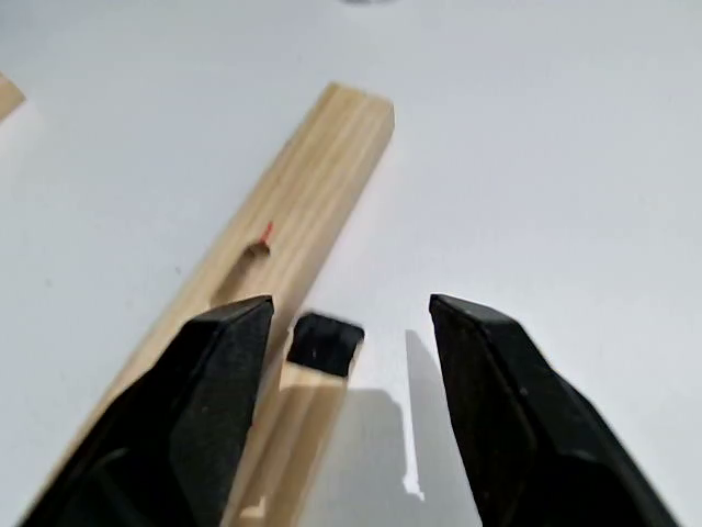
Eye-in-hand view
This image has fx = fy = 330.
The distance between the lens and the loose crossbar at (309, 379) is 116 millimetres.
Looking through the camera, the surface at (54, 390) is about 121 millimetres away.
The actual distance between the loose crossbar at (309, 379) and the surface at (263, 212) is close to 69 millimetres.
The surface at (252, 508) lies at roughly 100 millimetres from the camera.
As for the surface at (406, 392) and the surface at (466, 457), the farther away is the surface at (406, 392).
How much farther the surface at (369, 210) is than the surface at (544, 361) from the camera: 95 millimetres.
